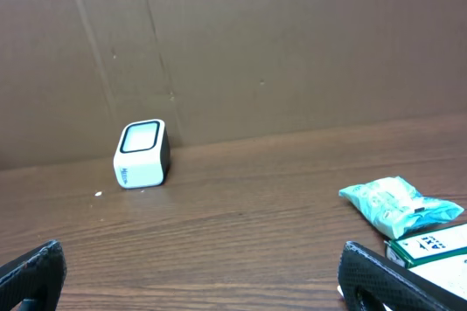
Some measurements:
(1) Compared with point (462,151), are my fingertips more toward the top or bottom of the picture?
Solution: bottom
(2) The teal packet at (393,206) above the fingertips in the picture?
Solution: yes
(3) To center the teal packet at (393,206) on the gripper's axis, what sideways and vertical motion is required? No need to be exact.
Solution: right 8 in, then down 4 in
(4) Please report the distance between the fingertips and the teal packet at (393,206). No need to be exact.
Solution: 11 in
